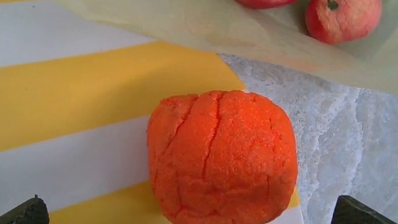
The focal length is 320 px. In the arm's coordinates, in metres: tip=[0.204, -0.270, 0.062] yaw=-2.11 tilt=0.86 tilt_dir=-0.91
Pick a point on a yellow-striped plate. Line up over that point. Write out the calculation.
Yellow-striped plate: at (23, 103)
Spot straight below the gripper: (166, 213)
Gap right in the image: about -0.054 m
Gap up in the image: about 0.043 m
Image right, in the arm's axes = (cos(yaw), sin(yaw)) = (cos(-2.11), sin(-2.11)) = (-0.513, -0.858)
Image up, in the arm's axes = (-sin(yaw), cos(yaw)) = (0.858, -0.513)
Move = gap right * image right + gap up * image up = -0.054 * (-0.513, -0.858) + 0.043 * (0.858, -0.513) = (0.065, 0.024) m
Goal = tip + move = (0.204, -0.270) + (0.065, 0.024) = (0.269, -0.246) m
Length of the move = sqrt(0.065^2 + 0.024^2) = 0.069 m
Already lined up (within 0.02 m)? 0.069 >= 0.02, so no
